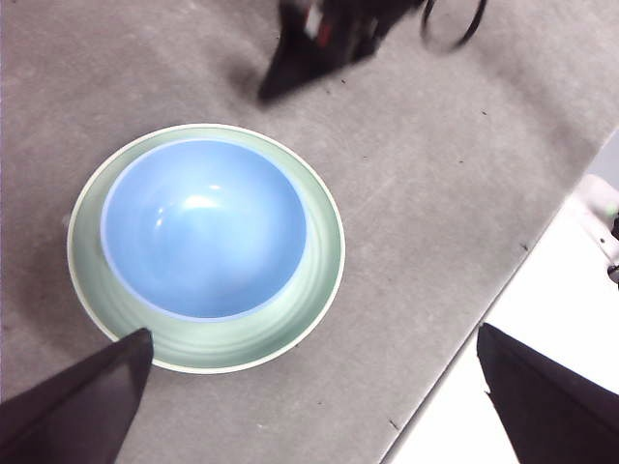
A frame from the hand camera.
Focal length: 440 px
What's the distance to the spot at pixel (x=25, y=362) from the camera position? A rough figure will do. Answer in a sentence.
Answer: By my estimate, the spot at pixel (x=25, y=362) is 29 cm from the camera.
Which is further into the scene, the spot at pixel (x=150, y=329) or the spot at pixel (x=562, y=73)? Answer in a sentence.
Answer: Of the two, the spot at pixel (x=150, y=329) and the spot at pixel (x=562, y=73), the farther is the spot at pixel (x=562, y=73).
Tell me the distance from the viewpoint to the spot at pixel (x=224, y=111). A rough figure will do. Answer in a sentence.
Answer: The estimated depth of the spot at pixel (x=224, y=111) from the camera is 41 cm.
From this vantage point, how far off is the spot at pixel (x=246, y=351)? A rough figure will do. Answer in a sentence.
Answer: From where the picture was taken, the spot at pixel (x=246, y=351) is about 32 cm away.
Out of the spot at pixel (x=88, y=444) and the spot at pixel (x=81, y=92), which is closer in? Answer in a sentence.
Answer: Of the spot at pixel (x=81, y=92) and the spot at pixel (x=88, y=444), the one nearer the lens is the spot at pixel (x=88, y=444).
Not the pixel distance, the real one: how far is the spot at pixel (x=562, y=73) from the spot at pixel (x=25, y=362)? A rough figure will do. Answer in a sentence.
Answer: The 3D distance between the spot at pixel (x=562, y=73) and the spot at pixel (x=25, y=362) comes to 64 cm.
